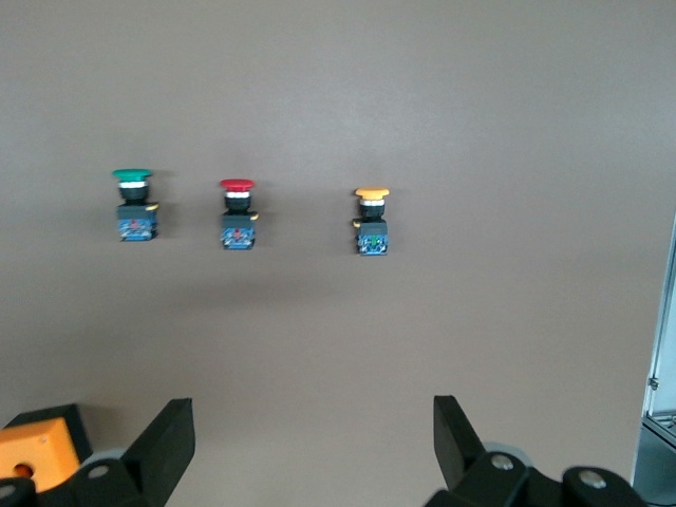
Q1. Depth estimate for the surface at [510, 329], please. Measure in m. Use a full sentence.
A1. Along the camera's viewing axis, the surface at [510, 329] is 0.559 metres out.

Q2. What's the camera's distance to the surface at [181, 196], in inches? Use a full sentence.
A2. The camera sees the surface at [181, 196] at a depth of 18.6 inches.

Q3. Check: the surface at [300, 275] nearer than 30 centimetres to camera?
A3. No.

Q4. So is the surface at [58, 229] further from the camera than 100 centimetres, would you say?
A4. No.

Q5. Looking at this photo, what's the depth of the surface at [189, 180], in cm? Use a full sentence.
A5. The surface at [189, 180] sits 47.0 centimetres from the camera.

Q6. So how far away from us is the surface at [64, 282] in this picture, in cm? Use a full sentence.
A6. The camera is separated from the surface at [64, 282] by 48.1 centimetres.

